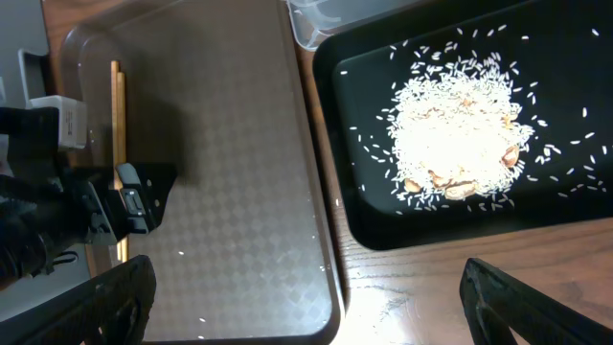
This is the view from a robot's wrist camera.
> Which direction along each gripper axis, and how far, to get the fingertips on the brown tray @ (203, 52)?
left: 11.2 centimeters, up: 4.9 centimeters, forward: 29.0 centimeters
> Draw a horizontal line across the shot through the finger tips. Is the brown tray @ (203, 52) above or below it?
above
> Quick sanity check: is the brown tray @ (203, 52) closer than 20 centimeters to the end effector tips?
no
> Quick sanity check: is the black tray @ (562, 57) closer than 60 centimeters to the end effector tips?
yes
